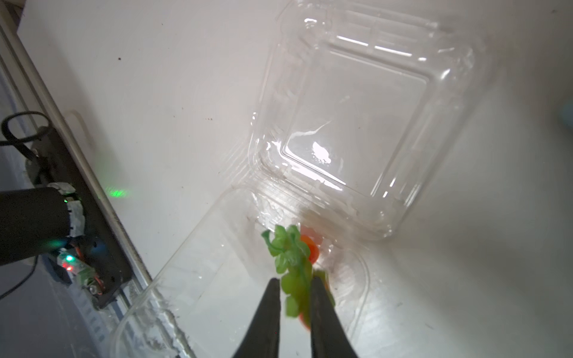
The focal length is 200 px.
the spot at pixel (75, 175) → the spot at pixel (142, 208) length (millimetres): 102
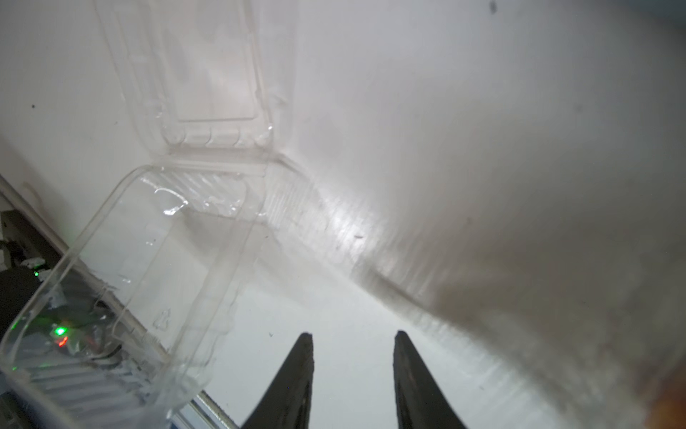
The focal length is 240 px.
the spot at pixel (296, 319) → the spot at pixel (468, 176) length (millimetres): 113
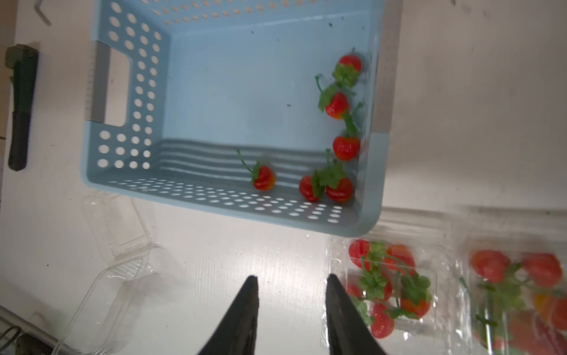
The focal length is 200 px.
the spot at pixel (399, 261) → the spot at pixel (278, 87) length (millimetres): 203
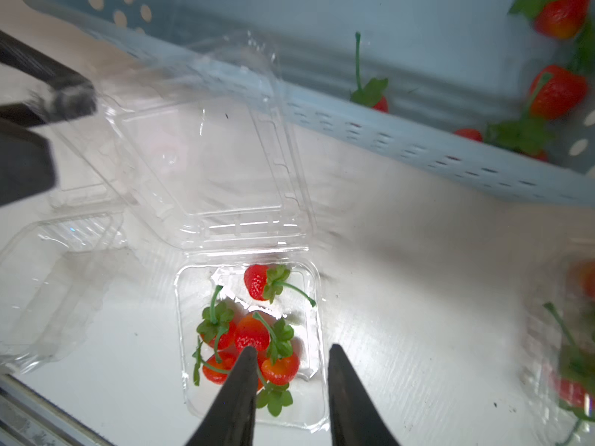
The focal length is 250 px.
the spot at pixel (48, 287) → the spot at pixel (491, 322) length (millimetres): 351
